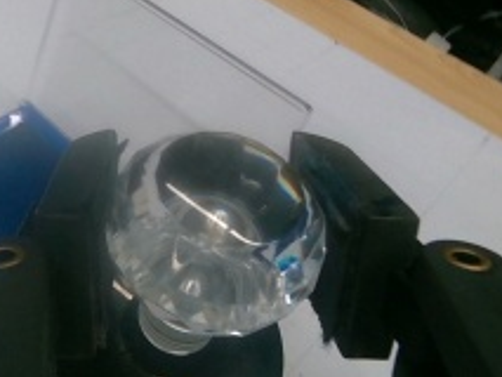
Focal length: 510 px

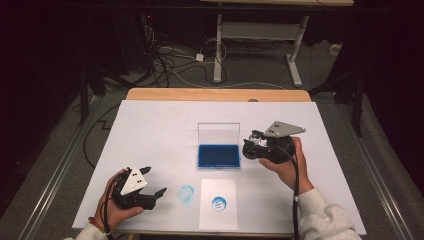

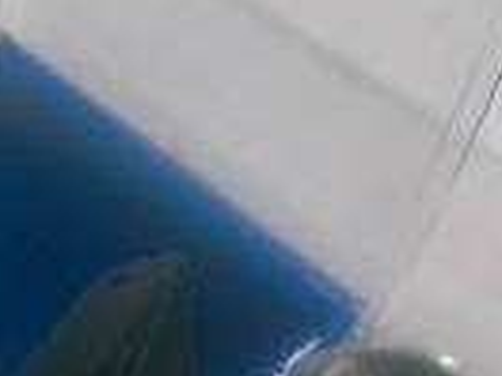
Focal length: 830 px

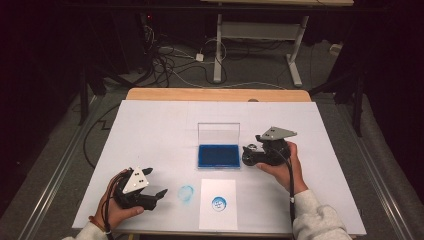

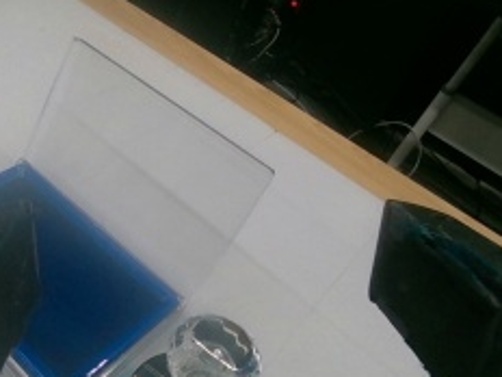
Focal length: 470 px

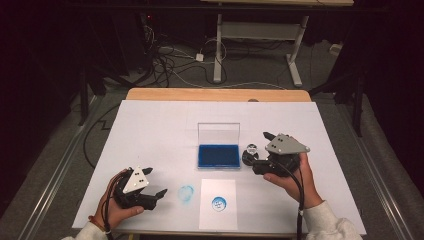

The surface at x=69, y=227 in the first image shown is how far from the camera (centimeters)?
7.1 cm from the camera.

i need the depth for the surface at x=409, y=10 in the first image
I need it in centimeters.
185.5 cm from the camera.

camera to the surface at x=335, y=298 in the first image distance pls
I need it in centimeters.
Depth: 8.6 cm.

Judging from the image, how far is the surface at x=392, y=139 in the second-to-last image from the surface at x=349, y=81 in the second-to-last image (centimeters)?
About 28.9 cm.

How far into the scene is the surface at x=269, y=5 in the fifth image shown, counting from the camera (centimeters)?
190.8 cm from the camera.

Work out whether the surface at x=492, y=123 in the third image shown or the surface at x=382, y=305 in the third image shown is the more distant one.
Probably the surface at x=492, y=123 in the third image shown.

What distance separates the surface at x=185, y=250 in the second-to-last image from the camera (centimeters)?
Somewhere near 25.3 cm.

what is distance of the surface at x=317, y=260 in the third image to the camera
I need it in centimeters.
Roughly 19.8 cm from the viewpoint.

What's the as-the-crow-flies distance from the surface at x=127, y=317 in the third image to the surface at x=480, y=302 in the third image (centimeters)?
The distance is about 12.7 cm.

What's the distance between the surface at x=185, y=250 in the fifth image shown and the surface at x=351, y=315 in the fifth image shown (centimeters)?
roughly 11.9 cm

